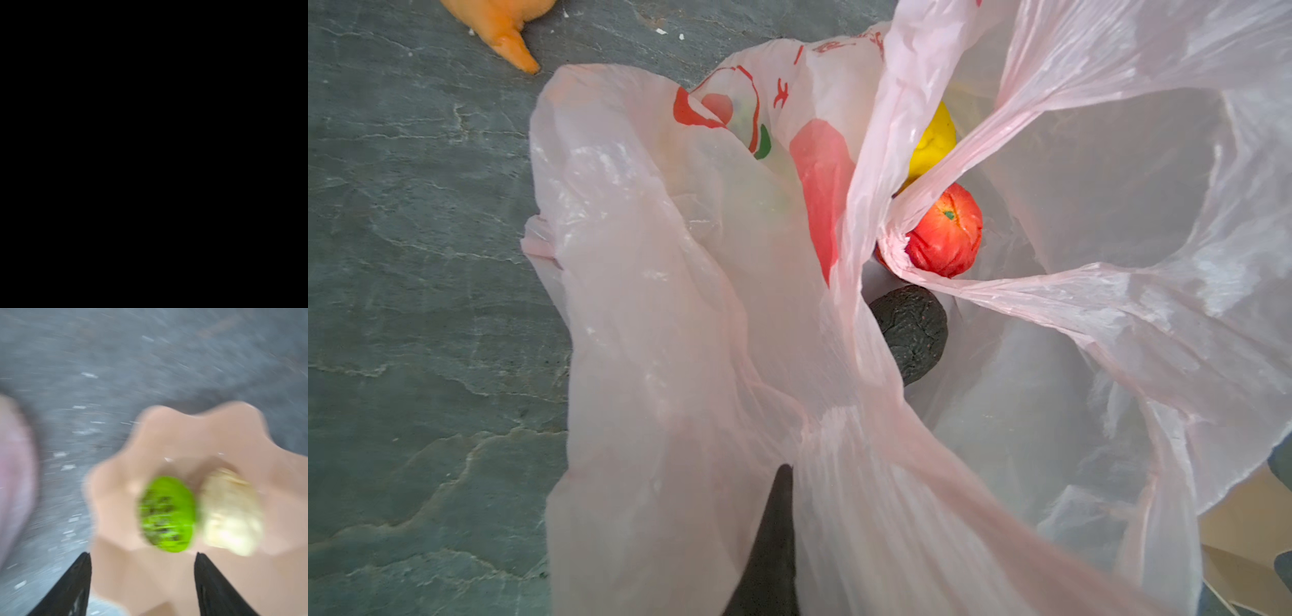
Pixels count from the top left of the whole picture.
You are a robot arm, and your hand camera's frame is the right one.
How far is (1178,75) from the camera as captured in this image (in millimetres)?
96

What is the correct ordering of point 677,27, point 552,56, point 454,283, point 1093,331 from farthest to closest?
point 677,27 → point 552,56 → point 454,283 → point 1093,331

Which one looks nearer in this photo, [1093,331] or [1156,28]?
[1156,28]

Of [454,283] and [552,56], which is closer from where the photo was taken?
[454,283]

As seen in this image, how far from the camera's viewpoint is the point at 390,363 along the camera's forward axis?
15.5 centimetres

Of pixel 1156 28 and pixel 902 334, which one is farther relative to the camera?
pixel 902 334

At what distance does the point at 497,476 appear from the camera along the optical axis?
0.521 ft

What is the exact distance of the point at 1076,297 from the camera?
0.465ft

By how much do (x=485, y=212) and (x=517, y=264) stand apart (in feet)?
0.102

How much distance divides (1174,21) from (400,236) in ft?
1.002

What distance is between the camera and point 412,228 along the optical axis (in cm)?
16.9

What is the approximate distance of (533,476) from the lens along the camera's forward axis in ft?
0.537

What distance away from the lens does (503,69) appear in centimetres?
20.4

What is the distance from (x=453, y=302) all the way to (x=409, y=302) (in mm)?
16

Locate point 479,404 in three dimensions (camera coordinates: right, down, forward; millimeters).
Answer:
(-151, 49, 162)

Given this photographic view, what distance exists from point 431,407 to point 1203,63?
11.95 inches

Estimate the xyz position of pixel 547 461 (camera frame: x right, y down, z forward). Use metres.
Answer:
(-0.122, 0.076, 0.167)

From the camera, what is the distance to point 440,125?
185 millimetres

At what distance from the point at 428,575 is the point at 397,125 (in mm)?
202

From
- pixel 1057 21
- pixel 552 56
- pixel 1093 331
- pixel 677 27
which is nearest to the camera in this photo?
pixel 1057 21

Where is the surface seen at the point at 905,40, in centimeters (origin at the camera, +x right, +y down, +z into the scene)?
(2.8, -6.2, 9.1)

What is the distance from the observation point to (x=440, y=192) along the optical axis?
177 mm

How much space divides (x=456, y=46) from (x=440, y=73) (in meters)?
0.020
